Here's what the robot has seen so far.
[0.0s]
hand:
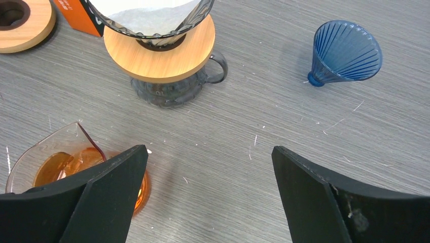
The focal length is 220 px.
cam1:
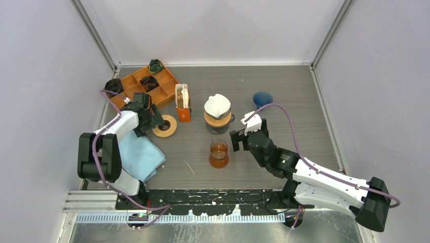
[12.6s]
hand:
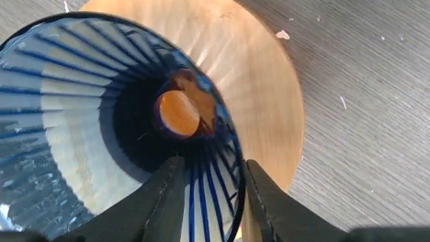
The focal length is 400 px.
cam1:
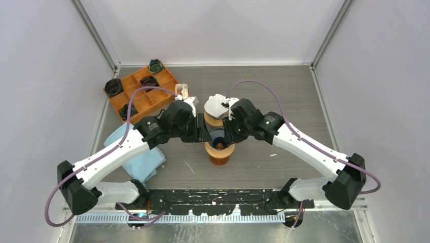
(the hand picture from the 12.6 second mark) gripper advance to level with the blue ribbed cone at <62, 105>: 2 cm
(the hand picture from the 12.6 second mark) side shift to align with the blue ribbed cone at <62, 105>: Left by 6 cm
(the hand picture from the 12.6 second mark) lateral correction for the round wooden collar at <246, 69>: Right
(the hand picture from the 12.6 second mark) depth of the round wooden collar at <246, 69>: 15 cm
